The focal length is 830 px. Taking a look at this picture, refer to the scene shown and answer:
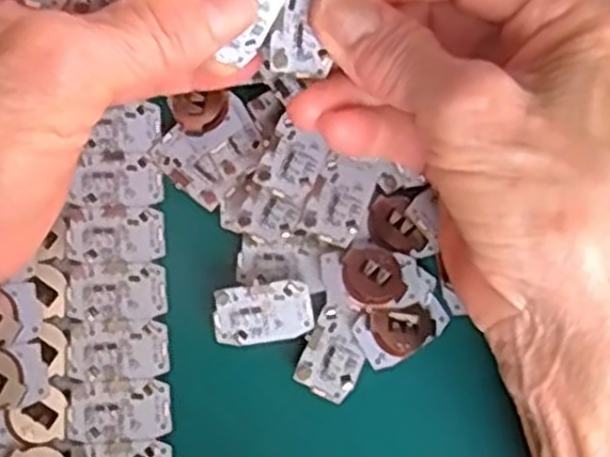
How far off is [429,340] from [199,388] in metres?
0.07

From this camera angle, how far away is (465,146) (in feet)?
0.66

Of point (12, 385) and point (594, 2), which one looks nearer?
point (594, 2)

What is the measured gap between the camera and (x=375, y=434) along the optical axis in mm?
254

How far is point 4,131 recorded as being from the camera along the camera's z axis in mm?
184

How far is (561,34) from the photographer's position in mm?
213

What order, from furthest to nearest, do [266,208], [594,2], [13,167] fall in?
[266,208] > [594,2] > [13,167]

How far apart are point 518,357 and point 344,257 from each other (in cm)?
6.4

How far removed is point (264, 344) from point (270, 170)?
5.4cm

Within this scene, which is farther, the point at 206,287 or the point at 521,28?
the point at 206,287

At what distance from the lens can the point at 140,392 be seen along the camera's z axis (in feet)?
0.82

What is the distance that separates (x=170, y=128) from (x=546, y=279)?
0.439 ft

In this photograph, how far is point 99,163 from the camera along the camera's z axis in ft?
0.87

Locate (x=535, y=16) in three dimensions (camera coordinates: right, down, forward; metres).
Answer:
(0.060, -0.055, 0.218)

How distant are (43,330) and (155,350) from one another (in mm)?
34

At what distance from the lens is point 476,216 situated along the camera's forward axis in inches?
7.94

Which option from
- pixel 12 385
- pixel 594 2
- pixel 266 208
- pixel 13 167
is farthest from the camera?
pixel 266 208

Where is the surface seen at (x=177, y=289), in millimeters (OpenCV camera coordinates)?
(-40, 19, 261)

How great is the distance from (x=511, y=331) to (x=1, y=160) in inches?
5.19

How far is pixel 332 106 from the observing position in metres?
0.23

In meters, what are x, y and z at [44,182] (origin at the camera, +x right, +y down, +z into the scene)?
(-0.063, -0.011, 0.196)

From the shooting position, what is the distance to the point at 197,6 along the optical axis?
21.0cm
